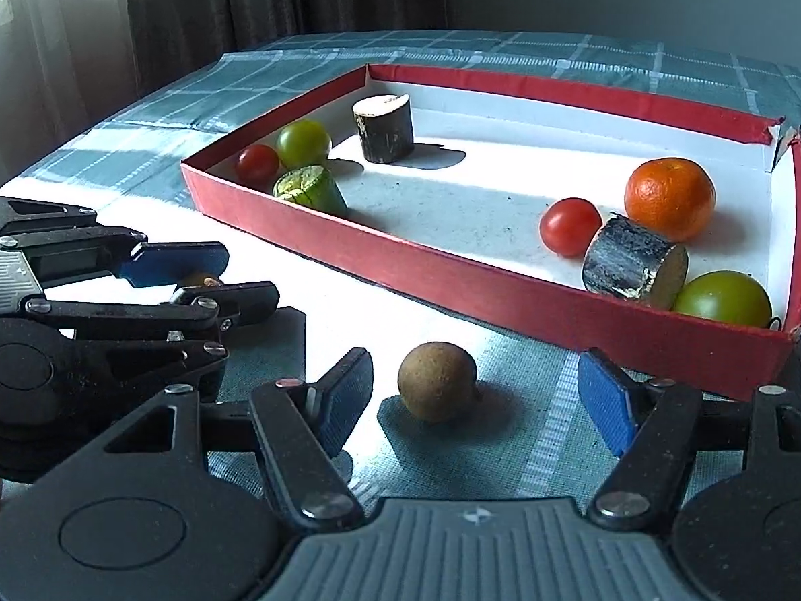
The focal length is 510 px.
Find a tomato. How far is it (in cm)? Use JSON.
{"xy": [573, 221], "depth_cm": 21.6}
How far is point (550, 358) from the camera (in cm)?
17.8
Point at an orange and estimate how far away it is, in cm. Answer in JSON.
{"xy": [670, 197], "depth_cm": 21.3}
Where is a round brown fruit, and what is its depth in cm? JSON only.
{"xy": [438, 372], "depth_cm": 15.1}
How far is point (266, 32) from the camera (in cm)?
88.7
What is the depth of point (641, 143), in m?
0.309
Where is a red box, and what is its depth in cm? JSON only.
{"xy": [729, 360], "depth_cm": 14.3}
